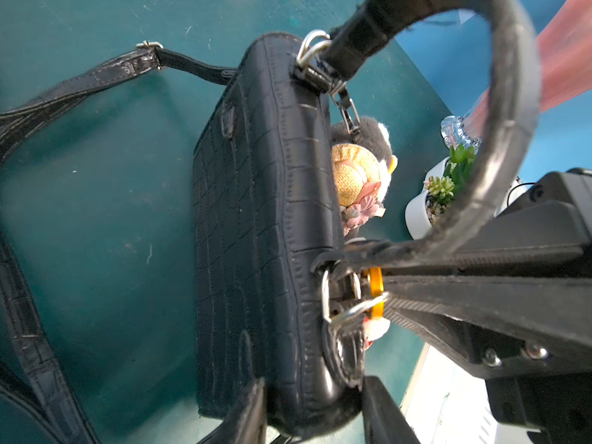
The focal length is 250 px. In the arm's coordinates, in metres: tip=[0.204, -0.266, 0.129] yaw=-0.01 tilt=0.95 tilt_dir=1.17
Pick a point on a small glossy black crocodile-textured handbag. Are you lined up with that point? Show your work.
Small glossy black crocodile-textured handbag: at (266, 231)
Where the gripper would land if lowered vertically: (317, 372)
Error right in the image ≈ -0.024 m
Error up in the image ≈ 0.050 m
Image right, in the arm's axes = (cos(yaw), sin(yaw)) = (cos(-0.01), sin(-0.01)) = (1.000, -0.010)
Image up, in the arm's axes = (-sin(yaw), cos(yaw)) = (0.010, 1.000)
Move = error right * image right + error up * image up = -0.024 * (1.000, -0.010) + 0.050 * (0.010, 1.000) = (-0.024, 0.050) m
Target = tip + move = (0.204, -0.266) + (-0.024, 0.050) = (0.180, -0.216) m
Length of the move = sqrt((-0.024)^2 + 0.050^2) = 0.055 m
Lined up (within 0.02 m)? 0.055 >= 0.02, so no
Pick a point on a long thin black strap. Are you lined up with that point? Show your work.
Long thin black strap: at (93, 79)
Where the gripper would land if lowered vertically: (317, 372)
Error right in the image ≈ -0.138 m
Error up in the image ≈ 0.182 m
Image right, in the arm's axes = (cos(yaw), sin(yaw)) = (cos(-0.01), sin(-0.01)) = (1.000, -0.010)
Image up, in the arm's axes = (-sin(yaw), cos(yaw)) = (0.010, 1.000)
Move = error right * image right + error up * image up = -0.138 * (1.000, -0.010) + 0.182 * (0.010, 1.000) = (-0.136, 0.183) m
Target = tip + move = (0.204, -0.266) + (-0.136, 0.183) = (0.068, -0.083) m
Length of the move = sqrt((-0.136)^2 + 0.183^2) = 0.228 m
Lined up (within 0.02 m)? 0.228 >= 0.02, so no
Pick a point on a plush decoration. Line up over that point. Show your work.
Plush decoration: at (355, 173)
Where the gripper would land if lowered vertically: (317, 372)
Error right in the image ≈ 0.036 m
Error up in the image ≈ 0.104 m
Image right, in the arm's axes = (cos(yaw), sin(yaw)) = (cos(-0.01), sin(-0.01)) = (1.000, -0.010)
Image up, in the arm's axes = (-sin(yaw), cos(yaw)) = (0.010, 1.000)
Move = error right * image right + error up * image up = 0.036 * (1.000, -0.010) + 0.104 * (0.010, 1.000) = (0.037, 0.104) m
Target = tip + move = (0.204, -0.266) + (0.037, 0.104) = (0.241, -0.162) m
Length of the move = sqrt(0.037^2 + 0.104^2) = 0.110 m
Lined up to begin with (within 0.02 m)? 0.110 >= 0.02, so no
